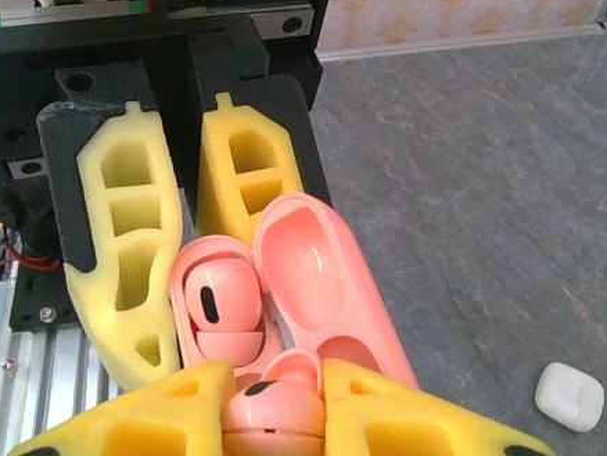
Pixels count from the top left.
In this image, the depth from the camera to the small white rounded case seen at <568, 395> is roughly 43 centimeters.
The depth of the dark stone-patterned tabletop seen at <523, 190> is 57 centimeters.
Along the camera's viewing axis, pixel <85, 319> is 11 centimeters out.
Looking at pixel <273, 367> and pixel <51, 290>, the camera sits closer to pixel <273, 367>.
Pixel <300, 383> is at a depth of 9 centimeters.
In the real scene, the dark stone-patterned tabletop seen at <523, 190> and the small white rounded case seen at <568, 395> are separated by 22 centimeters, point to point.
